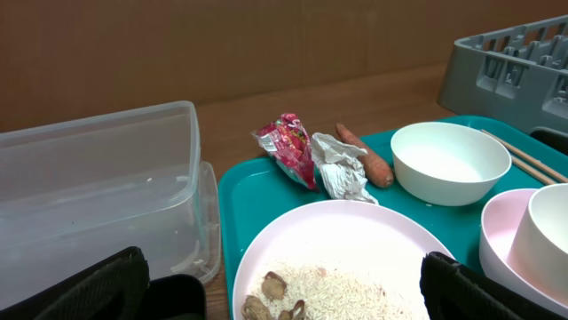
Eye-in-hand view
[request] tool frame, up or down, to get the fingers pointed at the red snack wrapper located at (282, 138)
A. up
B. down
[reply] B. down
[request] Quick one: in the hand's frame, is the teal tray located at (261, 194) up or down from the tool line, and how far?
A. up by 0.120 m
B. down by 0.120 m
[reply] B. down by 0.120 m
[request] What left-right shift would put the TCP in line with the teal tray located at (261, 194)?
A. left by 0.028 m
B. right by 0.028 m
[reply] A. left by 0.028 m
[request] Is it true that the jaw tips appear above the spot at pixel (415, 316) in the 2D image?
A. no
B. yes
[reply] B. yes
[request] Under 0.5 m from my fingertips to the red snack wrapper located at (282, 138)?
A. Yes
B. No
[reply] A. Yes
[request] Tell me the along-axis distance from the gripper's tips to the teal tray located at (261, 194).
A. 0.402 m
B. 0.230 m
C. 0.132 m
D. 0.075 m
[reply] B. 0.230 m
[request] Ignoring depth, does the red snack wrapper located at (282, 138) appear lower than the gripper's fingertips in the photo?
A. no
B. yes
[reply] A. no
